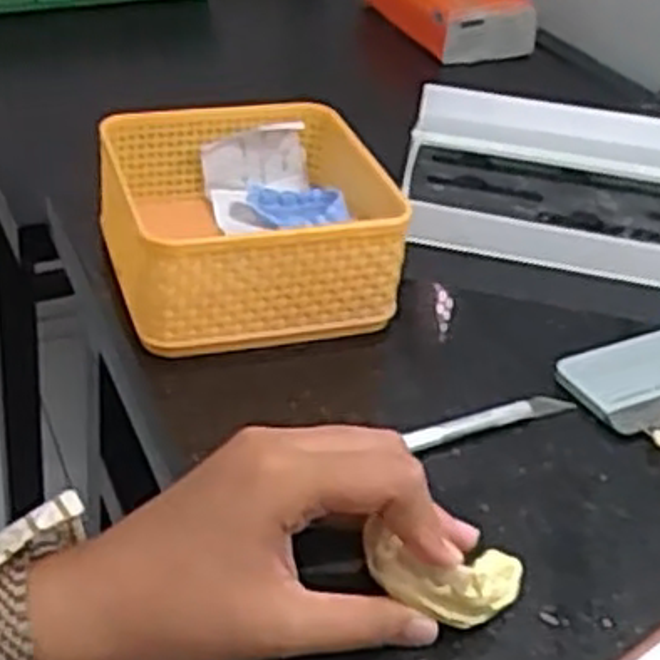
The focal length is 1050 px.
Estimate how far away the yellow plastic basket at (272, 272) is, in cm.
54.2
